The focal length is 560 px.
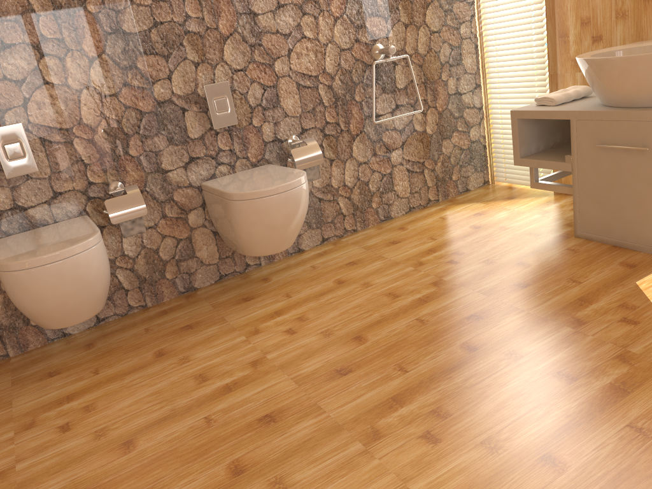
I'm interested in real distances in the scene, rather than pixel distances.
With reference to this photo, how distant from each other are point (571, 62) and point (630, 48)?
1.56ft

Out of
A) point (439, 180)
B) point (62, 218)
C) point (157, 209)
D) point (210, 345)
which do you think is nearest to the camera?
point (210, 345)

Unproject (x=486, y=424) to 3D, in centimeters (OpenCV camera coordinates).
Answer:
(42, 48, 149)

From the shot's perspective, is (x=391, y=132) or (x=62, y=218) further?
(x=391, y=132)

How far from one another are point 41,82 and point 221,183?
816mm

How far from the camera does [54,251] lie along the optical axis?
6.37 ft

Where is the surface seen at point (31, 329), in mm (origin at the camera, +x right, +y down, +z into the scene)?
(-1258, 363, 2412)

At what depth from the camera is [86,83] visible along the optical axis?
2.32 meters

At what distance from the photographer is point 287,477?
56.6 inches

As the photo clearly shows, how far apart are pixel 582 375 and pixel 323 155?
174 centimetres

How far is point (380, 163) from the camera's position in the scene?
10.3ft

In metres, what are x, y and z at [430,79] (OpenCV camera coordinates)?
(0.59, -0.93, 3.18)

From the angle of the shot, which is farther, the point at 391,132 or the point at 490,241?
the point at 391,132

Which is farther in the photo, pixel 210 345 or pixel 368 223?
pixel 368 223

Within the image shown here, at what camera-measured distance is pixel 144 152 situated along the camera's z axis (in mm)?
2493

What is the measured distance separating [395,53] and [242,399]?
2.05 meters

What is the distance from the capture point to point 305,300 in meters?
2.43

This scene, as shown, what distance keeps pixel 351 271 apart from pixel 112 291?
1.09 meters

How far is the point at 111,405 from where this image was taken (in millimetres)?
1914

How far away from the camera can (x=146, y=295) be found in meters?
2.63

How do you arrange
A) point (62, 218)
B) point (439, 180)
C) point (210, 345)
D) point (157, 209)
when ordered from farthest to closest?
1. point (439, 180)
2. point (157, 209)
3. point (62, 218)
4. point (210, 345)

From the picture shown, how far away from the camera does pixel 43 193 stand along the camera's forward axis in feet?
7.64

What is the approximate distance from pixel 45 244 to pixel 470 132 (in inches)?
95.1
